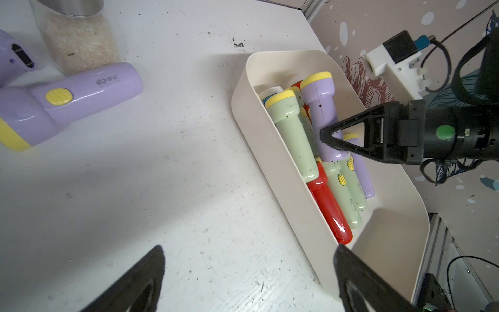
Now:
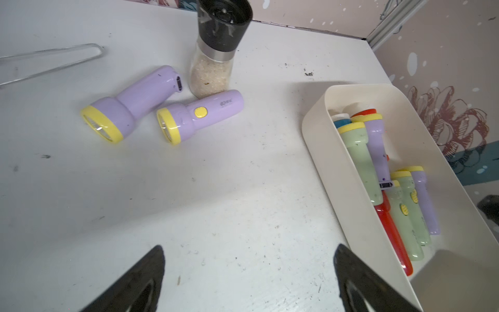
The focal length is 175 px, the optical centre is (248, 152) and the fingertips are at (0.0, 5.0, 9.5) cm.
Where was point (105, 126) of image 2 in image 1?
out of view
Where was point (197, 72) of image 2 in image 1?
[48, 36]
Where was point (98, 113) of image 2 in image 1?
out of view
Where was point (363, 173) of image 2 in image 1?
[296, 148]
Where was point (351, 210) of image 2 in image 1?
[288, 191]
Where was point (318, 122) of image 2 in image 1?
[243, 96]
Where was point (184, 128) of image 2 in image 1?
[32, 123]
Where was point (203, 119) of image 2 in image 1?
[68, 107]
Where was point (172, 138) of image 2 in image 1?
[5, 142]
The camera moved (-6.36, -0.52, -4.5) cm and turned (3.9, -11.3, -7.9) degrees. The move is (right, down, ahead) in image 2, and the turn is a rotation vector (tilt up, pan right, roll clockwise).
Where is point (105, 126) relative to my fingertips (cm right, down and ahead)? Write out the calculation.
Match in image 1: out of view, so can't triangulate
Depth ≈ 18.4 cm
Right of the camera = (x - centre x) × depth / focal length = (105 - 248) × 18.4 / 175 = -15.0 cm
Down from the camera = (y - centre y) × depth / focal length = (126 - 152) × 18.4 / 175 = -2.7 cm
From the fingertips = (right, down, depth) - fingertips = (-15.0, -2.7, 18.4) - (0.0, 5.0, 9.5) = (-15.0, -7.7, 8.9) cm
Between the fingers? no
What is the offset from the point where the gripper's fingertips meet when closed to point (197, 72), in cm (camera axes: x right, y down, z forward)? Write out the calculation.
Match in image 1: (48, 36)
Lens distortion: small
With the camera's turn undone = (48, 36) rotated by (-3.9, 11.3, 7.9) degrees = (132, 50)
Disparity in x = 132 - 197 = -65 px
Pixels from centre = 132 - 248 = -116 px
Depth = (focal length × move right - pixels from centre × move ahead) / disparity = (175 × (-6.36) - (-116) × (-4.5)) / (-65) = (-1113 - 522) / (-65) = -1635 / (-65) = 25.2 cm
Right of the camera ≈ -7.3 cm
Down from the camera ≈ -10.8 cm
From the fingertips = (right, down, depth) - fingertips = (-7.3, -10.8, 25.2) - (0.0, 5.0, 9.5) = (-7.3, -15.8, 15.7) cm
Between the fingers? no
